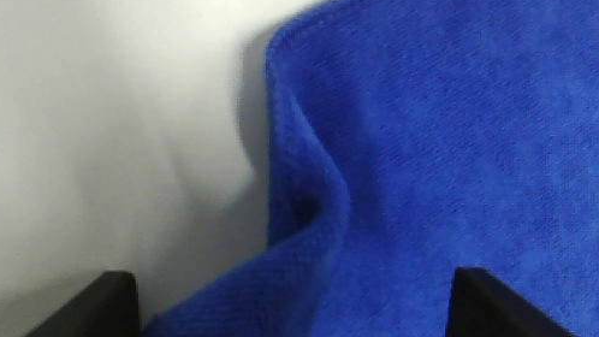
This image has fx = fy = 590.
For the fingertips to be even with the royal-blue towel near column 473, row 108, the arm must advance 44 millimetres.
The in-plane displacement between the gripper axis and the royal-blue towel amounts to 48 millimetres right and 30 millimetres up.
